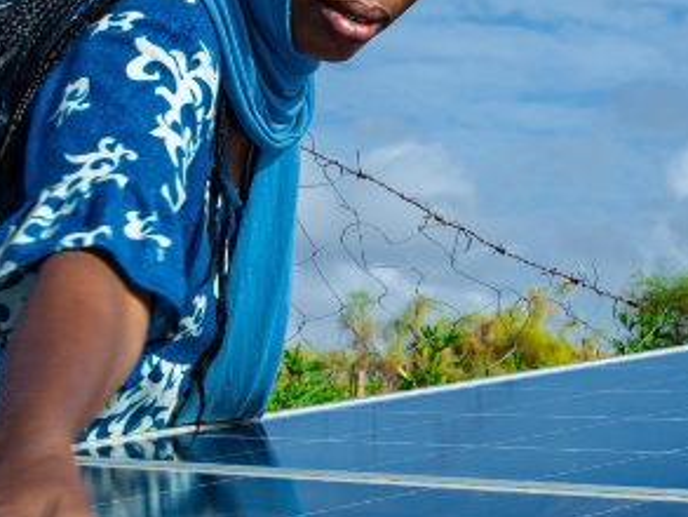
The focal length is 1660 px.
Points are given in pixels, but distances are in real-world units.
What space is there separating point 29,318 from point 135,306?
15 centimetres

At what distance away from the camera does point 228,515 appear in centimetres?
185

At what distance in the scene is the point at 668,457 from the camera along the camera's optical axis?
2161mm

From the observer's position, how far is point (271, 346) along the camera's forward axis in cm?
305

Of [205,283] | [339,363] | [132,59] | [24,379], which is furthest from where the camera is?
[339,363]

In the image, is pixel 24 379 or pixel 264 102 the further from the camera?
pixel 264 102

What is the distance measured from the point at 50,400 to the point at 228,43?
1042 mm

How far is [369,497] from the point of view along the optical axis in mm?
1943

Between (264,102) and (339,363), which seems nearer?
(264,102)

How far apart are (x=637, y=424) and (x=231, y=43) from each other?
0.89 meters

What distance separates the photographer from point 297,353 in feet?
23.8

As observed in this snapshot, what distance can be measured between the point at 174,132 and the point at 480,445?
63 cm

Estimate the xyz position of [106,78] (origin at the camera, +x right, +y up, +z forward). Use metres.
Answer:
(-0.34, 0.26, 2.36)

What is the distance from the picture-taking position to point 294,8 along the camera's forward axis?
8.92 feet

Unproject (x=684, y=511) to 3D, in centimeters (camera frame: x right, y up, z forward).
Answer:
(36, -26, 174)

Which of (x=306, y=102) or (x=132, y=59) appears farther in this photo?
(x=306, y=102)

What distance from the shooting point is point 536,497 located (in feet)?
6.18

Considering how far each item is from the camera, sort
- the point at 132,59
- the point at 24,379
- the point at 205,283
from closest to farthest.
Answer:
the point at 24,379
the point at 132,59
the point at 205,283

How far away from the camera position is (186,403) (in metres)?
3.01

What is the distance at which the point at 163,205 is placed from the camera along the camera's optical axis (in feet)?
7.11

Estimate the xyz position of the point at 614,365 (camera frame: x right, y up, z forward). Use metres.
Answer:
(0.59, -0.23, 3.61)

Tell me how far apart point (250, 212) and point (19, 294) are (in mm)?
850

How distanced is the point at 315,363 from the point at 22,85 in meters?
5.18
